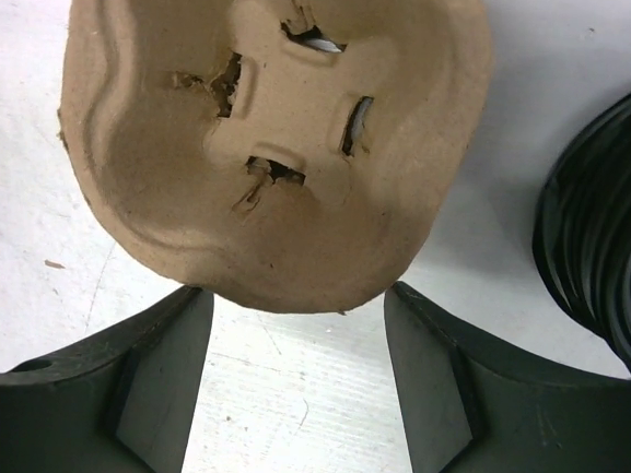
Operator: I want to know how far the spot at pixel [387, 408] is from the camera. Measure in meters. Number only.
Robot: 0.214
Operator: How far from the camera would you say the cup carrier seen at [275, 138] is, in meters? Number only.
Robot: 0.149
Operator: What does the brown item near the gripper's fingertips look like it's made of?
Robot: It seems to be made of molded paper pulp or cardboard.
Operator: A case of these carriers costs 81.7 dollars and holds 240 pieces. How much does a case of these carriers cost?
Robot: A case costs 81.7 dollars.
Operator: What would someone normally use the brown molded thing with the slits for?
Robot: Carrying drink cups
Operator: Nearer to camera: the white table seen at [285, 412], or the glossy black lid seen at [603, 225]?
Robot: glossy black lid
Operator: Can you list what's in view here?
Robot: Cup carrier, stacked black round items, white surface, gripper fingers
